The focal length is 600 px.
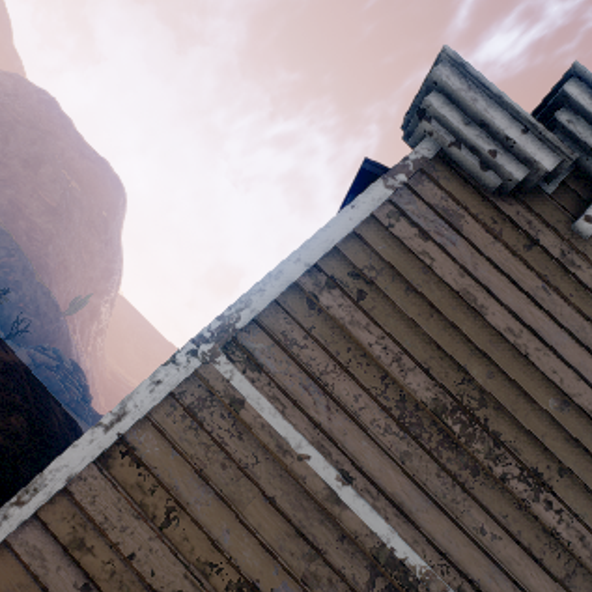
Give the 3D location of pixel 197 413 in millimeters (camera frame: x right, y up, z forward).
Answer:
(-659, -780, 3888)

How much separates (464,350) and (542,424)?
75cm

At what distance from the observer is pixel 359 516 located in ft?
12.6

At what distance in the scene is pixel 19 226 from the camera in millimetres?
72742

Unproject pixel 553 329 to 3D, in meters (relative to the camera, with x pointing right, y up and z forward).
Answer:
(1.95, -0.26, 4.64)

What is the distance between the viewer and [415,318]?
4449 mm

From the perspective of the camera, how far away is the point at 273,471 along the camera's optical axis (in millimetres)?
3857

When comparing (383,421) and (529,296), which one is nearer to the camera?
(383,421)

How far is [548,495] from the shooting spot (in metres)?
4.16

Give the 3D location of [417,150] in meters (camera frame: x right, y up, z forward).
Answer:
(0.98, 1.19, 4.99)

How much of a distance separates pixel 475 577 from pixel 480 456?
2.54ft

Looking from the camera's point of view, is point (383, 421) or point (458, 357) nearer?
point (383, 421)

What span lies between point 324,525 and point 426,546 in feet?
2.26

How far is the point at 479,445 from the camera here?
4.19 m

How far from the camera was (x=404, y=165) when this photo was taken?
4913 millimetres

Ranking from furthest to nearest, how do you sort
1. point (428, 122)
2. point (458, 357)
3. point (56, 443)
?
point (56, 443), point (428, 122), point (458, 357)

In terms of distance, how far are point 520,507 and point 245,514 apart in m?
1.87

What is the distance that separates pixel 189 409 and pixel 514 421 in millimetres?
2294

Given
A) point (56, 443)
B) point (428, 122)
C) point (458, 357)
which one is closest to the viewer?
point (458, 357)

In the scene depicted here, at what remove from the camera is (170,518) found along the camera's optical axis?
364 cm

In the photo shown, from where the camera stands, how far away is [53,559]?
3427mm

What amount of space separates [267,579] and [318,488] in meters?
0.63

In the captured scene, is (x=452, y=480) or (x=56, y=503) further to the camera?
(x=452, y=480)
